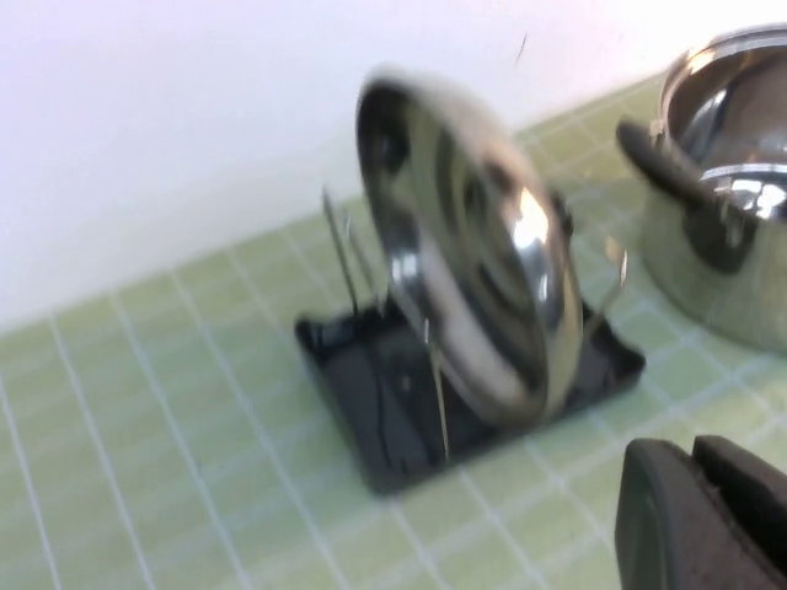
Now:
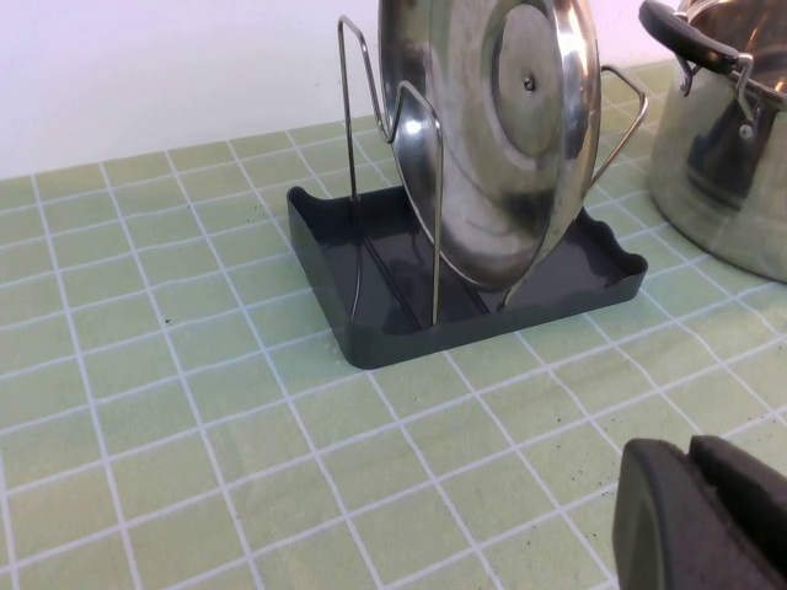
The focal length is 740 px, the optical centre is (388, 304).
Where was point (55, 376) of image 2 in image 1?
[106, 544]
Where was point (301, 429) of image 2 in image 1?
[335, 576]
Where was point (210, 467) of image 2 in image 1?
out of view
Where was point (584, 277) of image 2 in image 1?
[586, 366]
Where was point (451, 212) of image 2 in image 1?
[452, 326]
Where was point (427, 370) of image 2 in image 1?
[445, 495]
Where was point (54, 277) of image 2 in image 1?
[90, 432]
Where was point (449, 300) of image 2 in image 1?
[459, 411]
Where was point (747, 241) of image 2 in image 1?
[739, 316]
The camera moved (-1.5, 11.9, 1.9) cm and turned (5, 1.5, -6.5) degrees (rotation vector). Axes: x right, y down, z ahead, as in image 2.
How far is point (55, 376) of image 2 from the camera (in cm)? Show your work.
In image 1: (106, 544)
Lens distortion: small
Without the rotation = (106, 544) rotated by (-5, -1.5, 6.5) degrees = (44, 584)
Disparity in y = 584 - 376 = 208 px
Pixels from centre = 584 - 304 = 280 px
Depth = (focal length * move down - pixels from centre * move ahead) / disparity = (740 * 11.9 - 280 * 1.9) / 208 = (8806 - 532) / 208 = 8274 / 208 = 39.8 cm
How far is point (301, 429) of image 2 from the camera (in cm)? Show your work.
In image 1: (335, 576)
Lens distortion: small
Without the rotation = (335, 576) rotated by (-5, -1.5, 6.5) degrees = (278, 643)
Disparity in y = 643 - 429 = 214 px
Pixels from centre = 643 - 304 = 339 px
Depth = (focal length * move down - pixels from centre * move ahead) / disparity = (740 * 11.9 - 339 * 1.9) / 214 = (8806 - 644.1) / 214 = 8161.9 / 214 = 38.1 cm
